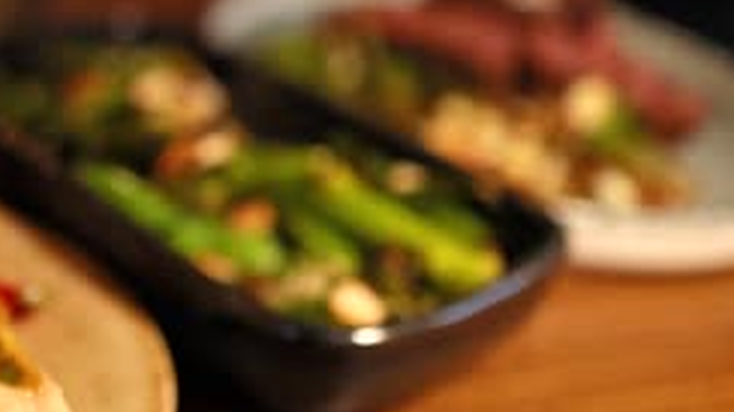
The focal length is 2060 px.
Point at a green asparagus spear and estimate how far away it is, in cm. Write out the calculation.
Location: (365, 212)
Endpoints: (242, 148), (497, 275)
Size in pixels = √((497 − 242)² + (275 − 148)²) = 285 px
Real size ≈ 8.7 cm
Distance from the camera = focal length × real size ÷ size in pixels = 2060 × 8.7 ÷ 285 = 62.9 cm
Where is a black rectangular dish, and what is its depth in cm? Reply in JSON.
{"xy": [224, 308], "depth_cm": 53.4}
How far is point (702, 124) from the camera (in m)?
0.774
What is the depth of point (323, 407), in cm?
53.4
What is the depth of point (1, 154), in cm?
61.9
